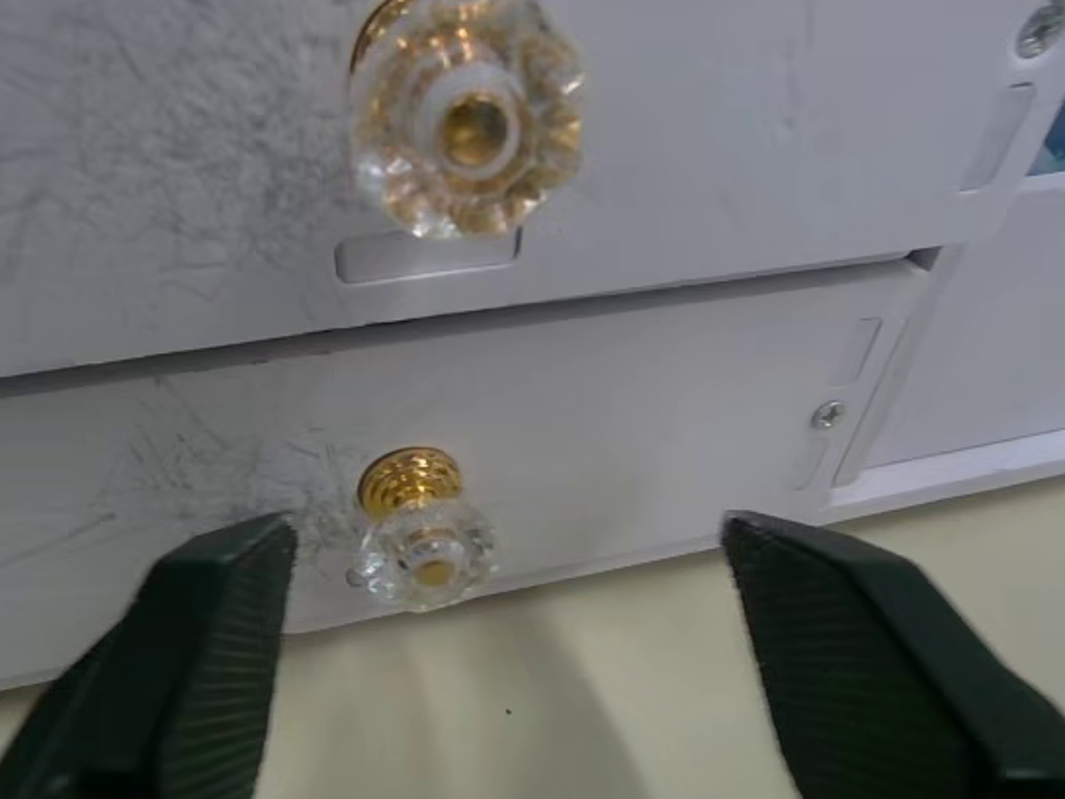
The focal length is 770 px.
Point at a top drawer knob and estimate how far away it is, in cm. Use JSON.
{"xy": [468, 86], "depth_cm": 6.1}
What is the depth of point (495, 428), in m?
0.10
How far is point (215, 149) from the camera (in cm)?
7.1
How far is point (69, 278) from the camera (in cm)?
7.5
